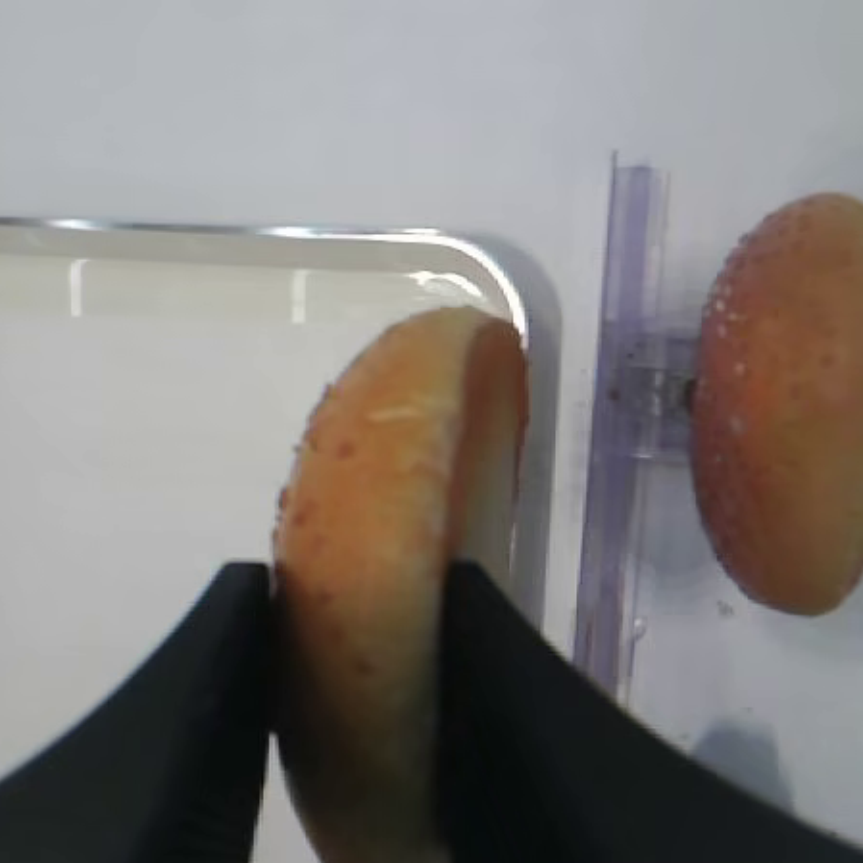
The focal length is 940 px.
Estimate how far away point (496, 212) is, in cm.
29.0
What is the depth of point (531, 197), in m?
0.29
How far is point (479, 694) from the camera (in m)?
0.09
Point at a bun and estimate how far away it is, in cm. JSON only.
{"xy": [806, 327], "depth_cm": 18.5}
